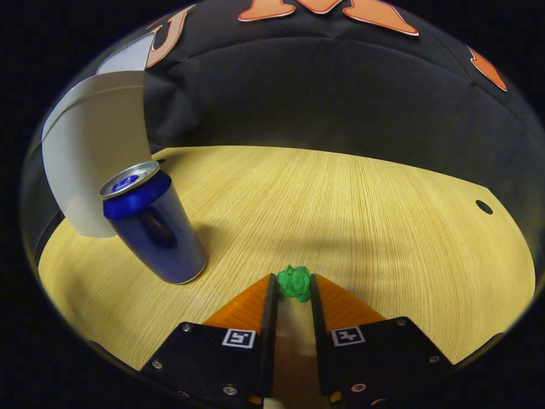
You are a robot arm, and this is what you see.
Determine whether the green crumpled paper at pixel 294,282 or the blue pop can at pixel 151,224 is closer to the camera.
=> the blue pop can
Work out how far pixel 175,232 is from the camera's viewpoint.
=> around 11.9 centimetres
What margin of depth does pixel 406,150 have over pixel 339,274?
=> around 14.9 centimetres
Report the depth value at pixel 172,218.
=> around 11.6 centimetres
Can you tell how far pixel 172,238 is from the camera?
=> around 11.8 centimetres
